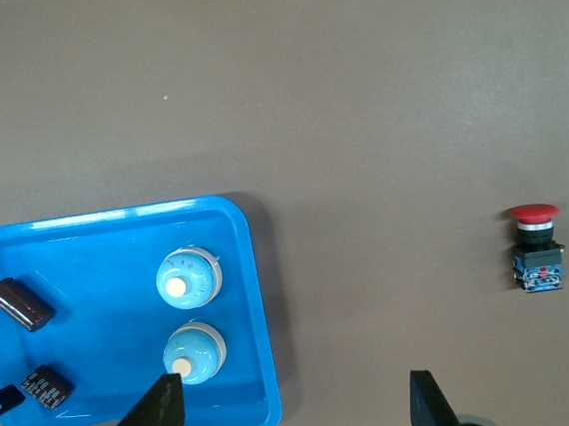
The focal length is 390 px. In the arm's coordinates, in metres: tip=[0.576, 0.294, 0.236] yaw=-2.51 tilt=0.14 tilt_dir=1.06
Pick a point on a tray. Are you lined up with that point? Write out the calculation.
Tray: pixel (258, 326)
Where the gripper would land: (338, 255)
Offset right in the image ≈ -0.079 m
Offset up in the image ≈ -0.067 m
Image right, in the arm's axes = (cos(yaw), sin(yaw)) = (cos(-2.51), sin(-2.51)) = (-0.807, -0.590)
Image up, in the arm's axes = (-sin(yaw), cos(yaw)) = (0.590, -0.807)
Move = offset right × image right + offset up × image up = -0.079 × (-0.807, -0.590) + (-0.067) × (0.590, -0.807) = (0.024, 0.101) m
New position = tip + move = (0.576, 0.294) + (0.024, 0.101) = (0.600, 0.395) m
Length of the move = √(0.024² + 0.101²) = 0.104 m
Lined up (within 0.02 m)? 0.104 ≥ 0.02, so no
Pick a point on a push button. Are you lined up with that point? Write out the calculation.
Push button: pixel (537, 259)
Where the gripper would land: (338, 255)
Offset right in the image ≈ 0.183 m
Offset up in the image ≈ 0.005 m
Image right, in the arm's axes = (cos(yaw), sin(yaw)) = (cos(-2.51), sin(-2.51)) = (-0.807, -0.590)
Image up, in the arm's axes = (-sin(yaw), cos(yaw)) = (0.590, -0.807)
Move = offset right × image right + offset up × image up = 0.183 × (-0.807, -0.590) + 0.005 × (0.590, -0.807) = (-0.145, -0.112) m
New position = tip + move = (0.576, 0.294) + (-0.145, -0.112) = (0.431, 0.182) m
Length of the move = √((-0.145)² + (-0.112)²) = 0.183 m
Lined up (within 0.02 m)? 0.183 ≥ 0.02, so no
